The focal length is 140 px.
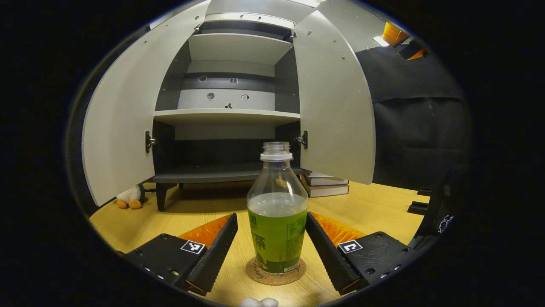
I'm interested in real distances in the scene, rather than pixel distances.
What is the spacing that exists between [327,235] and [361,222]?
332 millimetres

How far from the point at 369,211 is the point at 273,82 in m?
0.813

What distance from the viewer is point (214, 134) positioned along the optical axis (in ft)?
1.801

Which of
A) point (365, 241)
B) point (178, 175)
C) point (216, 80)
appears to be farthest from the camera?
point (216, 80)

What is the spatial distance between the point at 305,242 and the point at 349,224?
0.154 m

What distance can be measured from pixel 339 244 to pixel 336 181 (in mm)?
509

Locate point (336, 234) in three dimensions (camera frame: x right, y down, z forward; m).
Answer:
(0.056, 0.078, 0.089)

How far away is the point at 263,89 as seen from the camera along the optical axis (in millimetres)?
645

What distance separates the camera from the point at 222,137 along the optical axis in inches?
22.30

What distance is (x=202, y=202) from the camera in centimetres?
43.3

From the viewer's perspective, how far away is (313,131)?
0.381m

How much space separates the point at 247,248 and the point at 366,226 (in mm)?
327

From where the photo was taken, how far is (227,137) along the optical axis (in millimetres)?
573

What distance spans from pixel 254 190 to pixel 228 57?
770 mm

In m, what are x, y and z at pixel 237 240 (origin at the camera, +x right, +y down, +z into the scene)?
(-0.081, 0.231, 0.257)

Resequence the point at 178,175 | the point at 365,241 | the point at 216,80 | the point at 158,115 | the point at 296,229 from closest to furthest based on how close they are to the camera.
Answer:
1. the point at 365,241
2. the point at 296,229
3. the point at 158,115
4. the point at 178,175
5. the point at 216,80

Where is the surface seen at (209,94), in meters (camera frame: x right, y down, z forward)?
(-0.292, -0.326, 0.538)

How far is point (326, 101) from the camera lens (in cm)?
31.9

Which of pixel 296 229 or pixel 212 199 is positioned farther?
pixel 212 199

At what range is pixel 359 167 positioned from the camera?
239 mm

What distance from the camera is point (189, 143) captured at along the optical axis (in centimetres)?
50.7
